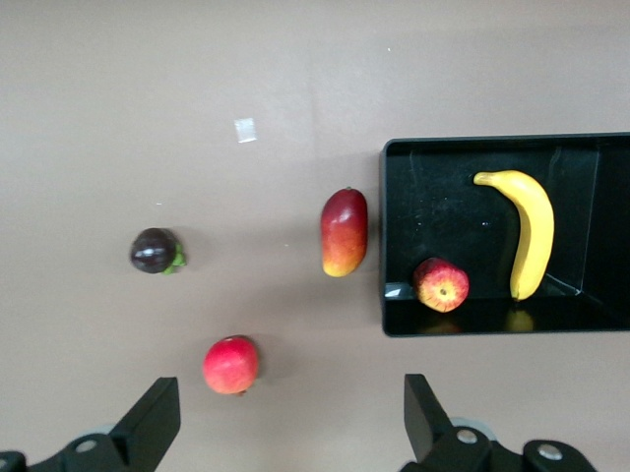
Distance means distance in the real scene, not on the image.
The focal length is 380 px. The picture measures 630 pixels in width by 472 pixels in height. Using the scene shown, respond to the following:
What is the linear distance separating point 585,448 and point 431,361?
30.2 cm

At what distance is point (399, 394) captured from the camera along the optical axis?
23.71 inches

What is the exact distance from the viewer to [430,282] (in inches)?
19.60

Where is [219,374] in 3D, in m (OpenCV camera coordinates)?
(-0.137, 0.186, 0.526)

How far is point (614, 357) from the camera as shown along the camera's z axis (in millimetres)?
581

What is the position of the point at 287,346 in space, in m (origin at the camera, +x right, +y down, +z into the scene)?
(-0.046, 0.164, 0.587)

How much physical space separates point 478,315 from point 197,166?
1.426 feet

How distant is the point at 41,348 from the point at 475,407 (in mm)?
695

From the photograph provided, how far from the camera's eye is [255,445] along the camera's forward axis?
2.065ft

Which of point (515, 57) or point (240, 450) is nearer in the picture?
point (515, 57)

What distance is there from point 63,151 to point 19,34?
0.497 feet

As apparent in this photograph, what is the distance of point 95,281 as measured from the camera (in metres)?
0.57

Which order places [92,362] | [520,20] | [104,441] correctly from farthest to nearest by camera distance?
1. [92,362]
2. [520,20]
3. [104,441]

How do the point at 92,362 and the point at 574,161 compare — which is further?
the point at 92,362

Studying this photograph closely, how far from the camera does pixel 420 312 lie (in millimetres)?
527

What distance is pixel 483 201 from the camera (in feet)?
1.74

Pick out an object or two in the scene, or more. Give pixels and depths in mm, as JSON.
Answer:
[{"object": "mango", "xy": [344, 231], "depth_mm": 489}, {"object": "apple", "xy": [439, 283], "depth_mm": 492}]

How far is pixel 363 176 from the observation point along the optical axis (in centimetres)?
52.7
